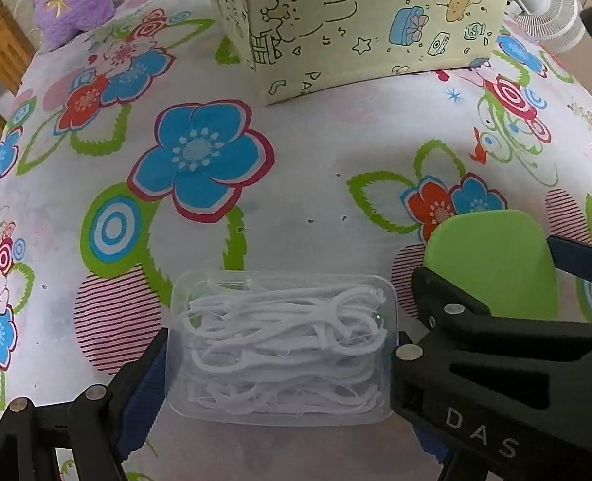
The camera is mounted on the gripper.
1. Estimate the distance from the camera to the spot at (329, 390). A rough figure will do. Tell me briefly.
Somewhere near 10 cm.
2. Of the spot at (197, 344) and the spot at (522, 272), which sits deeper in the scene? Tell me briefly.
The spot at (522, 272) is further away.
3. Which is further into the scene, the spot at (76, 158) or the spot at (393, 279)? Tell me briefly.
the spot at (76, 158)
